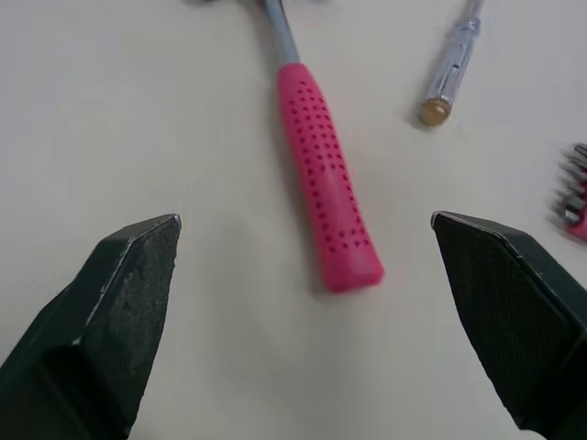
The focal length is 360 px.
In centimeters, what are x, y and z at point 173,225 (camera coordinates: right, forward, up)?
(-3.2, 9.4, -0.2)

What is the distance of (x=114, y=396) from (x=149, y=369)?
0.049 feet

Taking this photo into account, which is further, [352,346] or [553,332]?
[352,346]

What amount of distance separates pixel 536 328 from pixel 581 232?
0.13 m

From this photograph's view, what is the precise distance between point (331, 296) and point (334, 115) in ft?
0.28

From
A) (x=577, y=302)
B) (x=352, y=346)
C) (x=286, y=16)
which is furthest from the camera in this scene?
(x=286, y=16)

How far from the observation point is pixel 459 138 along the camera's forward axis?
0.17m

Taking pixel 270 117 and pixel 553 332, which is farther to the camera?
pixel 270 117

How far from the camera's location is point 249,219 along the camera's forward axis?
151 mm

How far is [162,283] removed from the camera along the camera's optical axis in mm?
85

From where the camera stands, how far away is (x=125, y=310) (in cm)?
6.4

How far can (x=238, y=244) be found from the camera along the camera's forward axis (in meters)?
0.15

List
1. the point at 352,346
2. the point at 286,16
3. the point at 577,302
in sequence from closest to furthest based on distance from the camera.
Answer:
the point at 577,302 < the point at 352,346 < the point at 286,16

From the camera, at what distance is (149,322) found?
7.5 cm

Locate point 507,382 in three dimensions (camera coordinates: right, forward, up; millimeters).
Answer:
(41, 68, -32)

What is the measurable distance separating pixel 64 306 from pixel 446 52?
0.21 m

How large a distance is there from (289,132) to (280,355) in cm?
9.4

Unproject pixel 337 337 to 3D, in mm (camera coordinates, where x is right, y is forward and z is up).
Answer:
(17, 133, -44)

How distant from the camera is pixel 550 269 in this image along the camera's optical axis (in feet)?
0.20

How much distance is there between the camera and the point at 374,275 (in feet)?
0.44

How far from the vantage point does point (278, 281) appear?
0.465ft

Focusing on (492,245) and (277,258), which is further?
(277,258)

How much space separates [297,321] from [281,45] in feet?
0.45
